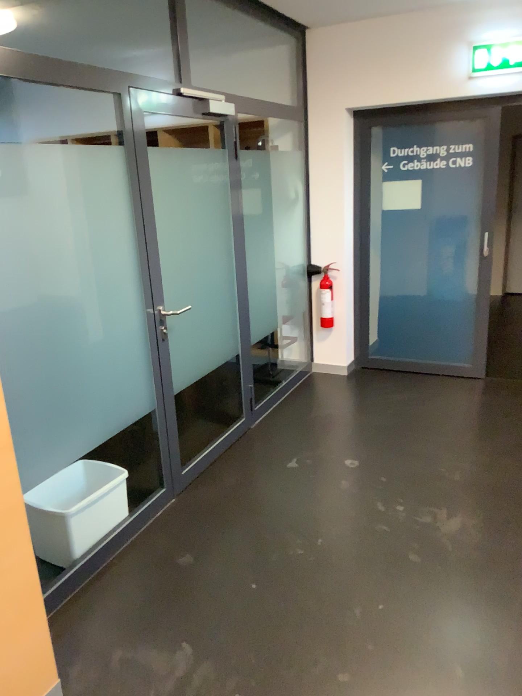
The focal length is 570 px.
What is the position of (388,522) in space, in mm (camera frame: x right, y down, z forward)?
(610, 860, 2721)

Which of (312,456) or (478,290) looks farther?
(478,290)

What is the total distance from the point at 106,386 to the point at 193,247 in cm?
96

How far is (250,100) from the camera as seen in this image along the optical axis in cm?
361

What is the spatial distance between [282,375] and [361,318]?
828 mm

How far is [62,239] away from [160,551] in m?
1.43

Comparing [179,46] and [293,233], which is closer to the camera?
[179,46]

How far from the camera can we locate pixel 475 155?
13.4 ft

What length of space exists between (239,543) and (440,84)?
321 centimetres

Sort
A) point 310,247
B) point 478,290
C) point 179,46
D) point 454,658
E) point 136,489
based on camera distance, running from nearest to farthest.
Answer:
1. point 454,658
2. point 179,46
3. point 136,489
4. point 478,290
5. point 310,247

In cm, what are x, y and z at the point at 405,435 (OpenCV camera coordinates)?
(91, 59, 361)

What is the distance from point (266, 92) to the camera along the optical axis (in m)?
4.40

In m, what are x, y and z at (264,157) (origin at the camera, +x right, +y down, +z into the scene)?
(0.03, -1.44, 4.52)

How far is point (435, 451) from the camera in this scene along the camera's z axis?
3.37 meters

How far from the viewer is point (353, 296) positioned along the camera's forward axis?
4.74m

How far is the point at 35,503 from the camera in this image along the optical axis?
252cm

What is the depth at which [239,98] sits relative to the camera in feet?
11.7

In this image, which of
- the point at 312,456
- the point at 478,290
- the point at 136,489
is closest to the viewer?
the point at 136,489

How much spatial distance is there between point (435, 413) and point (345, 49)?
8.68 ft

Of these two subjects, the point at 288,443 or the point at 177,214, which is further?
the point at 288,443

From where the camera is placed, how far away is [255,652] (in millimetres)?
2018

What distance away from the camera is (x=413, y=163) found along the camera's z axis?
4.32 meters

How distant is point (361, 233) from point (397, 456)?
6.43 ft
